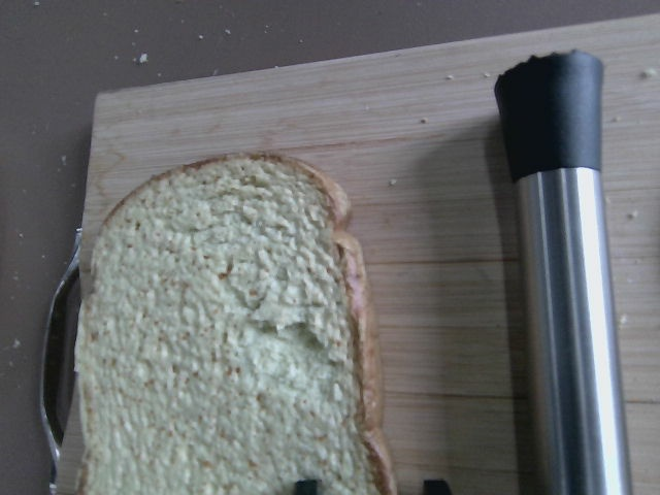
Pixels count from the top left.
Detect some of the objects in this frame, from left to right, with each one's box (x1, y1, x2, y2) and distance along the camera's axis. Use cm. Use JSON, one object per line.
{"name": "bread slice", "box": [76, 155, 396, 495], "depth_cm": 16.4}
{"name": "wooden cutting board", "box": [81, 15, 660, 495], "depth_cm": 18.1}
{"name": "silver metal muddler", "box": [495, 52, 632, 495], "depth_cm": 14.2}

